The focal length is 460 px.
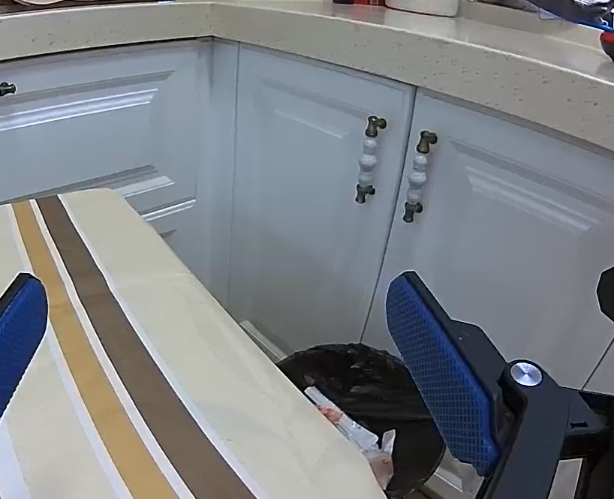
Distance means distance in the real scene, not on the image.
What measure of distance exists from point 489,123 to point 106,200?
0.456 metres

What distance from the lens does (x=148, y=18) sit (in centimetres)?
60.6

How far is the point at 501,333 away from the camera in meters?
0.558

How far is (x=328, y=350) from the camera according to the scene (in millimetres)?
678

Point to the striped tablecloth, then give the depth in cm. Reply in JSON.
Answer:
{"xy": [83, 353], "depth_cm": 32.0}

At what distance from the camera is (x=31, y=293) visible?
0.101m

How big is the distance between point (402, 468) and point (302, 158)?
18.75 inches

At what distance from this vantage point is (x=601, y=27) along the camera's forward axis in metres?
0.752

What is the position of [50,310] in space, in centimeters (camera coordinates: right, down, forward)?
(-21.2, 6.0, 35.0)

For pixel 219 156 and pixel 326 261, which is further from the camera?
pixel 219 156

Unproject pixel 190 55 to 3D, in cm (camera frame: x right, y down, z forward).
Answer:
(-19.3, -32.6, 71.7)

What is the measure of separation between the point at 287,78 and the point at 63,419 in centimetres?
55.6

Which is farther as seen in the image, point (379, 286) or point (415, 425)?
point (379, 286)

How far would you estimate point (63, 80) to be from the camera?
0.573 meters

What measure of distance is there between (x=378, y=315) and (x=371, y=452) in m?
0.211

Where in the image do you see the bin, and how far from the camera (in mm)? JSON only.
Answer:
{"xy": [356, 384], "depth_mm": 699}

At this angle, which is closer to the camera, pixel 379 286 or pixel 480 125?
pixel 480 125

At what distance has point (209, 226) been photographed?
3.075 ft

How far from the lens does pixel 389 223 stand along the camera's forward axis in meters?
0.627
